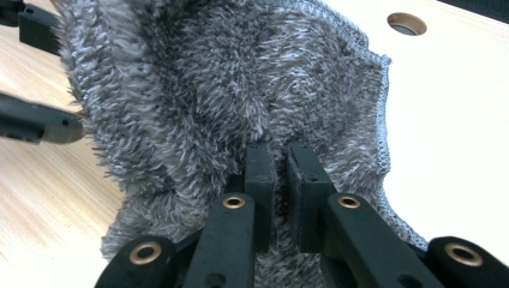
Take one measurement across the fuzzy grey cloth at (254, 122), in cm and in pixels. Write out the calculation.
Physical size ≈ 13.1 cm
Endpoints: (87, 128), (384, 118)
Size in the image = sqrt((384 - 87)^2 + (128 - 118)^2) = 297 px
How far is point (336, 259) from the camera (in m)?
0.068
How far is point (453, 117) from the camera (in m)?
0.255
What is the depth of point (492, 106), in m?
0.266
